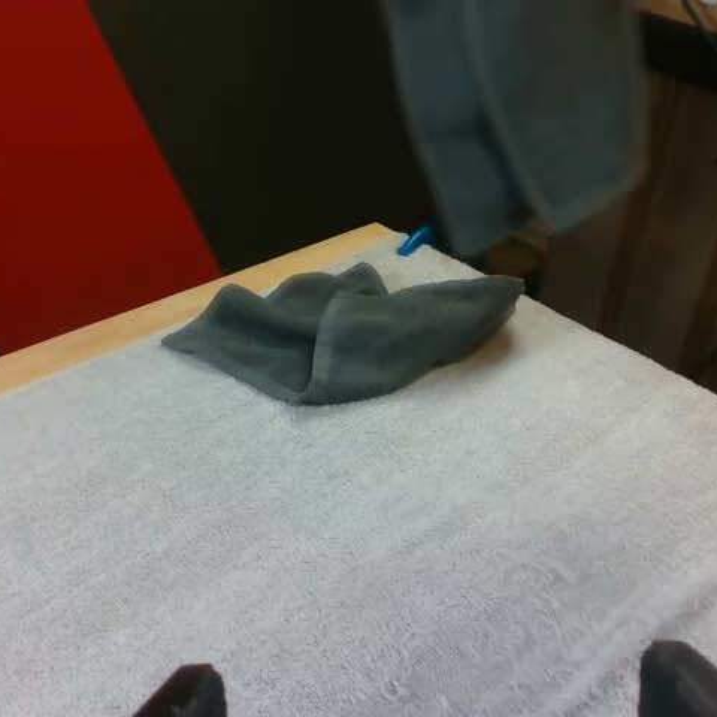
Prompt: What distance is the cloth near (x=329, y=339) from the camera at?
Response: about 0.677 meters

Prompt: In the real world, how long is the cloth near (x=329, y=339)?
Response: about 0.247 meters

